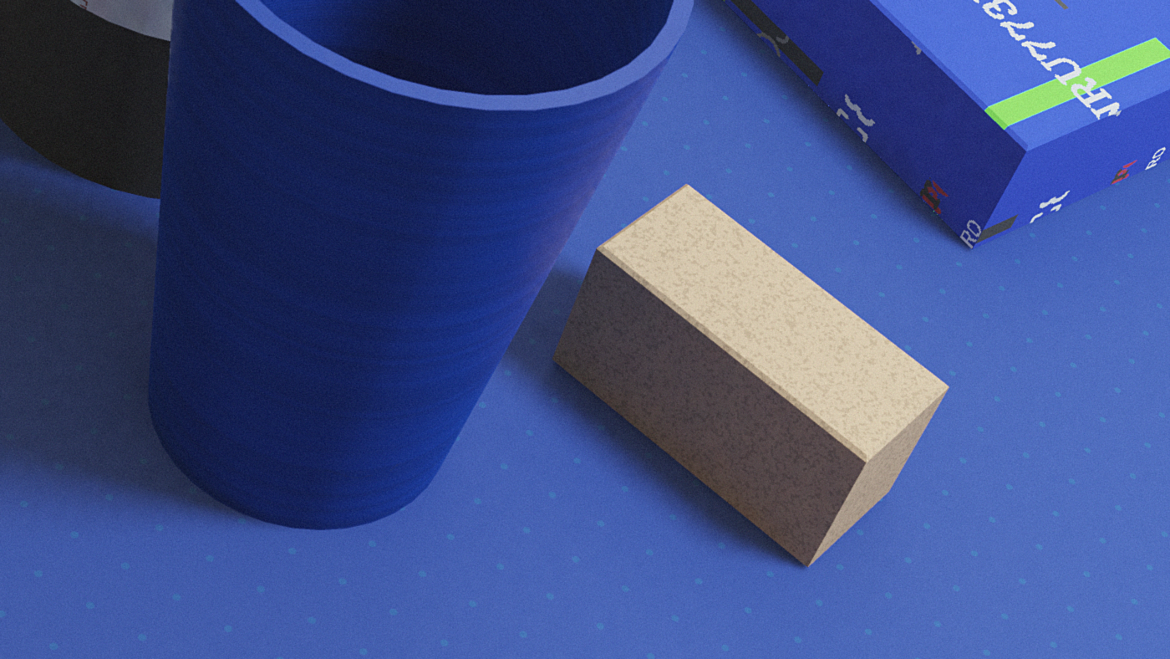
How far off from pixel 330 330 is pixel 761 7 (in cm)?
19.9

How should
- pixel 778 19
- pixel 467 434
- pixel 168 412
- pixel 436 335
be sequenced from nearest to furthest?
pixel 436 335 → pixel 168 412 → pixel 467 434 → pixel 778 19

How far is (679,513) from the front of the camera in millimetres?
465

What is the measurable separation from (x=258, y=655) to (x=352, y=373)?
5.3 centimetres

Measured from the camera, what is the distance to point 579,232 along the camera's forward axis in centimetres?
50.8

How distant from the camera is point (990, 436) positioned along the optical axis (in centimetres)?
50.1

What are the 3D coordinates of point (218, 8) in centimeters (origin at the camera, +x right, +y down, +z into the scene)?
(-5.2, -4.6, 35.8)

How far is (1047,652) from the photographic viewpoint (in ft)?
1.531

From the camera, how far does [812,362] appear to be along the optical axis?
0.453 m

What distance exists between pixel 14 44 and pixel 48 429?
0.078 metres

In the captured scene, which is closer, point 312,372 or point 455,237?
point 455,237

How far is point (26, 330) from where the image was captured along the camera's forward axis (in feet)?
1.481

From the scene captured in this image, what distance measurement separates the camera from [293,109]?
0.358 meters

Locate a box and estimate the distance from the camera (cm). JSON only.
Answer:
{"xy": [746, 372], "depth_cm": 45.0}

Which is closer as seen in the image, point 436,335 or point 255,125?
point 255,125

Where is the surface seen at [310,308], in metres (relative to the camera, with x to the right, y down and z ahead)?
(-0.042, -0.003, 0.390)

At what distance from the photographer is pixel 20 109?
478 millimetres

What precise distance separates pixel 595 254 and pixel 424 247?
8.7 cm
